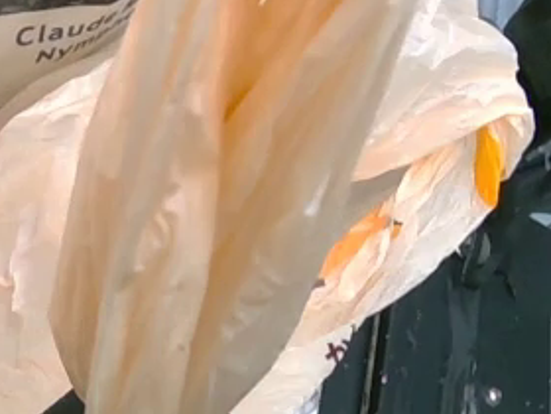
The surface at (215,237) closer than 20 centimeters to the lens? Yep.
